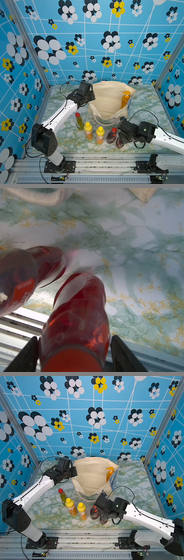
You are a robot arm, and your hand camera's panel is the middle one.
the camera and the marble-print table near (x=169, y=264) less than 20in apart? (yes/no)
Yes

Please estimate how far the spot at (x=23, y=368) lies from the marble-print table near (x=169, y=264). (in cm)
28.9cm

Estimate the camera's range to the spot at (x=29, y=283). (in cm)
7.5cm

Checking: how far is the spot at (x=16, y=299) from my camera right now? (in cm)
6.7cm

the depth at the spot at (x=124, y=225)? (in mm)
239mm

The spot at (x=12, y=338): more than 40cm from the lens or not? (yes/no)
No

